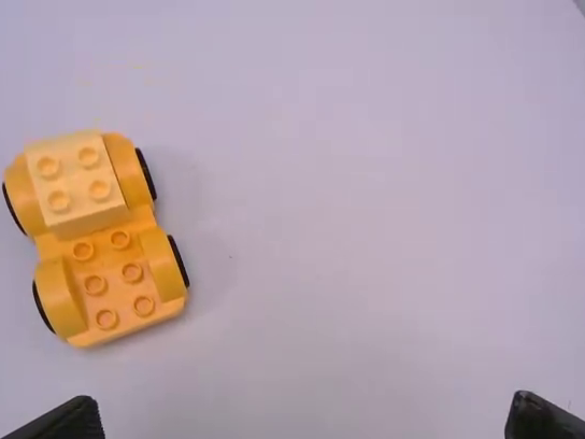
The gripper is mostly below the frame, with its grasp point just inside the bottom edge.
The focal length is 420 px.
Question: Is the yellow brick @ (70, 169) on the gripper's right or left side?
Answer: left

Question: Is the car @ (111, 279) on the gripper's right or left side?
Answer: left

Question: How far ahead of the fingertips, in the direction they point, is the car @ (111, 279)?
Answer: 3.6 inches

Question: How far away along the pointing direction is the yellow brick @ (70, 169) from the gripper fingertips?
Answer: 4.0 inches

